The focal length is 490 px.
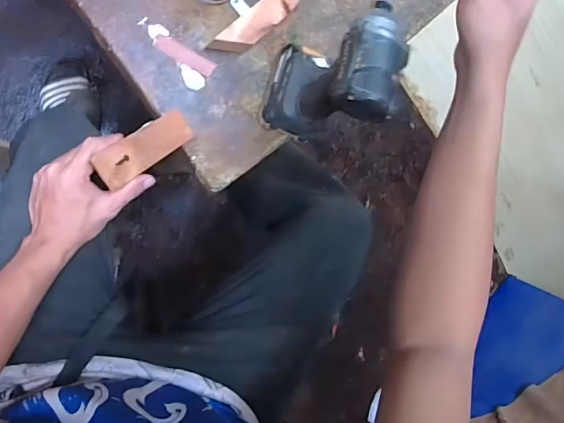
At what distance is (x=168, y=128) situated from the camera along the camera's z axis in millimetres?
544

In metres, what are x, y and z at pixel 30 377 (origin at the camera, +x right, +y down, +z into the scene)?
(-0.262, 0.192, 0.458)

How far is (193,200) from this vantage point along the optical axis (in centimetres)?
112.1

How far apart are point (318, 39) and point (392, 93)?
0.246m

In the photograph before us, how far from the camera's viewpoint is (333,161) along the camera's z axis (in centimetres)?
126.6

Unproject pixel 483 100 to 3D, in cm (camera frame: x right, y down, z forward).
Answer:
(16.6, -8.0, 35.6)

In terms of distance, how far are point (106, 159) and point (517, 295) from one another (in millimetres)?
1456

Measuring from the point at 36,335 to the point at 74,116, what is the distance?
0.268 m

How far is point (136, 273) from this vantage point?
1.092 m

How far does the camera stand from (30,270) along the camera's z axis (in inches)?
16.50

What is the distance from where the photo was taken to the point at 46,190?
44.3cm

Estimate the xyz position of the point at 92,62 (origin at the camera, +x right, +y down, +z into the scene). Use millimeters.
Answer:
(-424, -343, 1006)

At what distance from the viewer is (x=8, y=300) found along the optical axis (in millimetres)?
394

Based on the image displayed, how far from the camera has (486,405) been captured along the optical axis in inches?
47.10

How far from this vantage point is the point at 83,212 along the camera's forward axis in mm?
454
